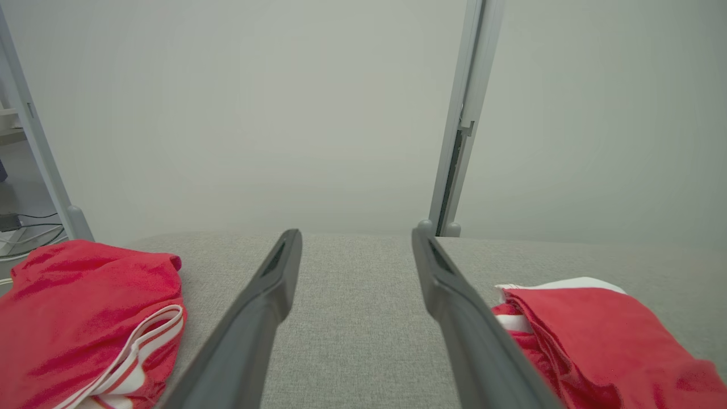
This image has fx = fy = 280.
measured depth of the surface at (x=190, y=207) - 72.9 cm
the surface at (x=240, y=105) camera depth - 62.0 cm
depth at the surface at (x=333, y=98) - 62.0 cm
the surface at (x=333, y=98) / the surface at (x=380, y=386) distance - 57.6 cm
the surface at (x=206, y=267) observed depth - 33.3 cm
point-to-point distance the surface at (x=206, y=267)–the surface at (x=534, y=230) - 79.4 cm
distance camera to the surface at (x=654, y=111) - 61.6 cm
